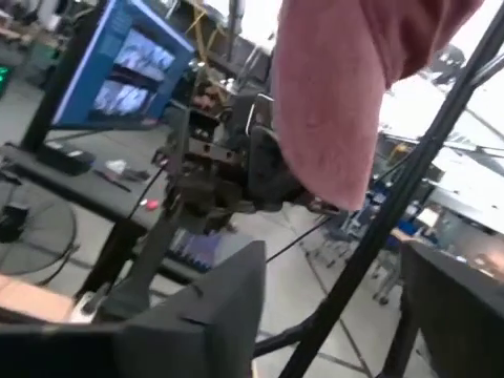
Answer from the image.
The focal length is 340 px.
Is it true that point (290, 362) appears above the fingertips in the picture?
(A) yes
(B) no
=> B
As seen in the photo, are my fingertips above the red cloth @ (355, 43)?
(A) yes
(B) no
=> B
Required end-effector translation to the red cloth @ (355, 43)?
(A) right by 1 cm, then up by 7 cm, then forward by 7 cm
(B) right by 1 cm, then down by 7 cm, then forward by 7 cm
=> A
